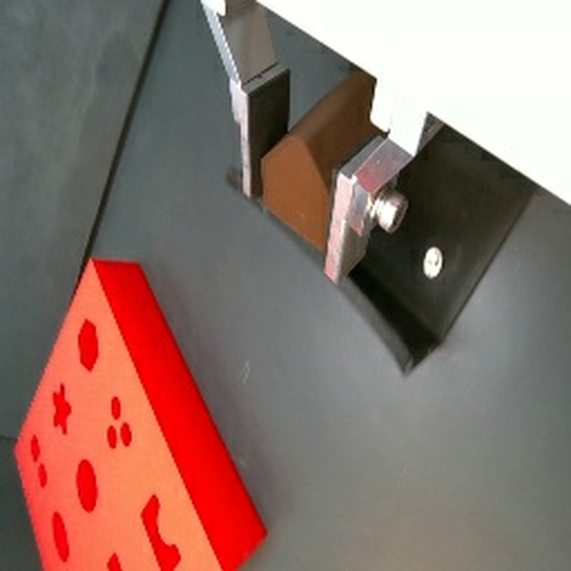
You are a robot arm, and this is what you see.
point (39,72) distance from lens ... 13 in.
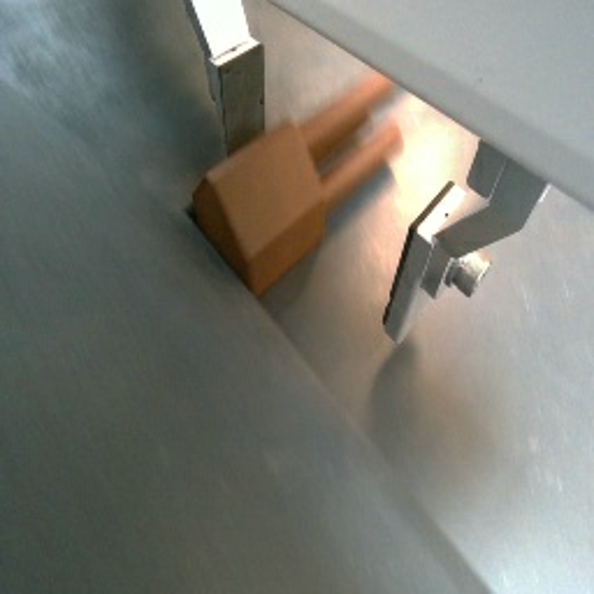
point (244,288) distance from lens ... 6 in.
